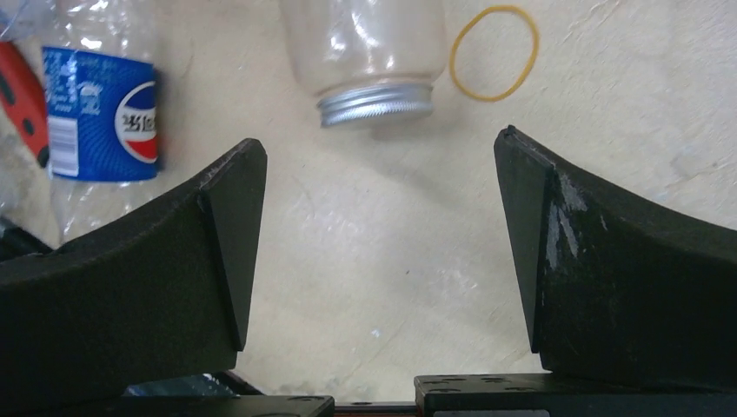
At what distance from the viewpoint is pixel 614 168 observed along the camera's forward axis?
19.7 centimetres

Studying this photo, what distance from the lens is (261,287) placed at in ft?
0.85

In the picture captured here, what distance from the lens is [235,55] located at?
0.27 m

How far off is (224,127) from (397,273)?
160 millimetres

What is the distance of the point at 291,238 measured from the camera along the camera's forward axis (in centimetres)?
25.2

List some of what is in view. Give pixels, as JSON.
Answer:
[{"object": "yellow rubber band", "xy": [493, 52]}]

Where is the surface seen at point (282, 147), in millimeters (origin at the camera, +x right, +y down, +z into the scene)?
(-63, -45, 255)

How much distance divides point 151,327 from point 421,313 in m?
0.17

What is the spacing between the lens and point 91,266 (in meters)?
0.06

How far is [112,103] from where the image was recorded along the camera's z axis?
23.9 cm

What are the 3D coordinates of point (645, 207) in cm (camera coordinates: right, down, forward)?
(5.4, -0.1, 7.5)

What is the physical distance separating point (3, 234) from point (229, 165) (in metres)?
0.36

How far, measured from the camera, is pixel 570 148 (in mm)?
204

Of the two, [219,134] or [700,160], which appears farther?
[219,134]

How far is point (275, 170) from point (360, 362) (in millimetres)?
138

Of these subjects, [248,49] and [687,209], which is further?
[248,49]

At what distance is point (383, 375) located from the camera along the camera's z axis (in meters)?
0.23

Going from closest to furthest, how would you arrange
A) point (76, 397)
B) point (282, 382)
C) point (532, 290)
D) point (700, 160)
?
point (76, 397) < point (532, 290) < point (700, 160) < point (282, 382)
